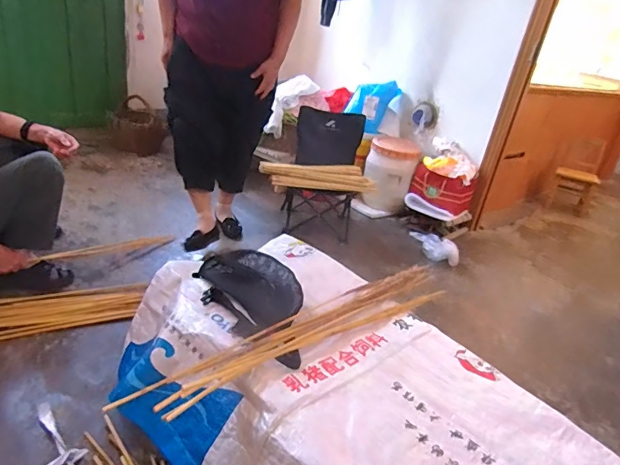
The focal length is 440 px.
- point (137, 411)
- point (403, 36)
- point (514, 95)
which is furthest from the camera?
point (403, 36)

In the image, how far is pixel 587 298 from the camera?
177.2 centimetres

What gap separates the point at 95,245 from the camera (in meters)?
1.620

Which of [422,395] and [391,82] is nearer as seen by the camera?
[422,395]

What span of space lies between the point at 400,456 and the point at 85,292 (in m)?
1.100

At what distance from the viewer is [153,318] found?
1.071 metres

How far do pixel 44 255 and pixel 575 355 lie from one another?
5.793 ft

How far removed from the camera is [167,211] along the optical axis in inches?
74.77

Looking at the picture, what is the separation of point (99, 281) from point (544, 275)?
1749 mm

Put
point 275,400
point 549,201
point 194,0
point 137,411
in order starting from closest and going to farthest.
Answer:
point 275,400, point 137,411, point 194,0, point 549,201

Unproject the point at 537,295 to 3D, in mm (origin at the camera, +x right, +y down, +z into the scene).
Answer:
(902, 248, 1740)

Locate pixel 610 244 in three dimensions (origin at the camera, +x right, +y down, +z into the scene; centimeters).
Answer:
(154.8, 6.1, 225.3)

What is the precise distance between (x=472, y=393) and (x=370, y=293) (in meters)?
0.321

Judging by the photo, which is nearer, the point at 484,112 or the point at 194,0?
the point at 194,0

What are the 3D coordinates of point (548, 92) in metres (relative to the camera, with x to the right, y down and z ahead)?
(1.183, -0.696, 2.176)

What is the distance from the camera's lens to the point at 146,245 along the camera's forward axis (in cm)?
169.0

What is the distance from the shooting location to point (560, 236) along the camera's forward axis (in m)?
2.280

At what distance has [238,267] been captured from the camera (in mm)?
1051

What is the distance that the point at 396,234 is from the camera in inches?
80.93

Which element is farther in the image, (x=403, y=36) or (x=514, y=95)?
(x=403, y=36)

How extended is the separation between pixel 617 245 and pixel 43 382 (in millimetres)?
2547

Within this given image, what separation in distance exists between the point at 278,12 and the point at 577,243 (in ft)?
6.010

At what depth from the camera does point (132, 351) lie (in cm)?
106.5
